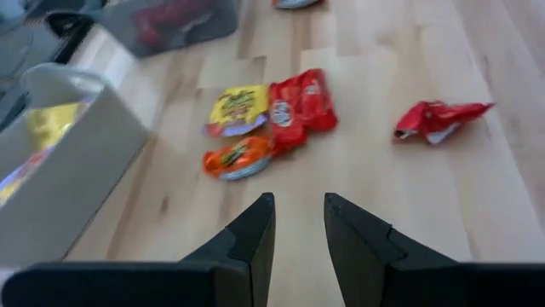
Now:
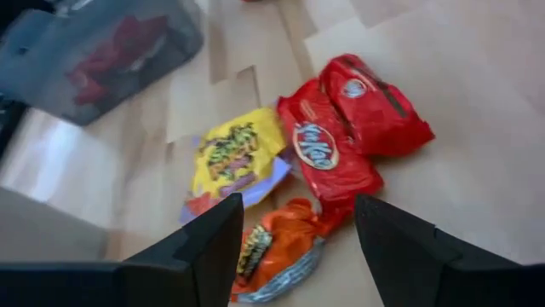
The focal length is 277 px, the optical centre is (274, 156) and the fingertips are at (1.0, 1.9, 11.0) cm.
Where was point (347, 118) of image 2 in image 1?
[302, 104]
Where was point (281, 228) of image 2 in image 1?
[251, 145]
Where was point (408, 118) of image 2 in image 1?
[327, 113]
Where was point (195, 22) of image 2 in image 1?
[235, 9]
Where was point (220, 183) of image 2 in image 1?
[226, 119]
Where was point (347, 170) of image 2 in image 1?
[292, 129]
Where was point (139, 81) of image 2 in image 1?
[185, 39]
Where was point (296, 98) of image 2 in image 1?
[282, 85]
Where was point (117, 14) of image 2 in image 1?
out of view
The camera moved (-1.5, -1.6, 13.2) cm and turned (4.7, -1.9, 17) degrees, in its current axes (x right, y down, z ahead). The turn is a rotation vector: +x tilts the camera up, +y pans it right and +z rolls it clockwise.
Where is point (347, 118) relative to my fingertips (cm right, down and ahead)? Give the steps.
In image 1: (302, 104)
Lens distortion: small
Without the rotation = (302, 104) rotated by (-4.7, 1.9, -17) degrees = (298, 120)
Disparity in x = 298 - 347 = -49 px
Pixels from centre = 298 - 274 = 24 px
Depth = (focal length · move right - pixels from centre · move ahead) / disparity = (277 · (-1.5) - 24 · 13.2) / (-49) = (-415.5 - 316.8) / (-49) = -732.3 / (-49) = 14.9 cm
Right of the camera = (x - centre x) · depth / focal length = (347 - 274) · 14.9 / 277 = 3.9 cm
Down from the camera = (y - centre y) · depth / focal length = (118 - 156) · 14.9 / 277 = -2.0 cm
Offset = (right, down, depth) - fingertips = (3.9, -2.0, 14.9) - (1.0, 1.9, 11.0) = (2.9, -3.9, 3.9) cm
Would closing now pinch that exact spot? no
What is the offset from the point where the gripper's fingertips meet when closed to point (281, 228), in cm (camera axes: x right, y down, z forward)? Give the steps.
In image 1: (251, 145)
Lens distortion: small
Without the rotation = (251, 145) rotated by (-4.7, 1.9, -17) degrees = (261, 173)
Disparity in y = 173 - 228 = -55 px
Pixels from centre = 173 - 156 = 17 px
Depth = (focal length · move down - pixels from centre · move ahead) / disparity = (277 · (-1.6) - 17 · 13.2) / (-55) = (-443.2 - 224.4) / (-55) = -667.6 / (-55) = 12.1 cm
Right of the camera = (x - centre x) · depth / focal length = (281 - 274) · 12.1 / 277 = 0.3 cm
Down from the camera = (y - centre y) · depth / focal length = (228 - 156) · 12.1 / 277 = 3.1 cm
Offset = (right, down, depth) - fingertips = (0.3, 3.1, 12.1) - (1.0, 1.9, 11.0) = (-0.7, 1.2, 1.1) cm
Would closing now pinch that exact spot? maybe
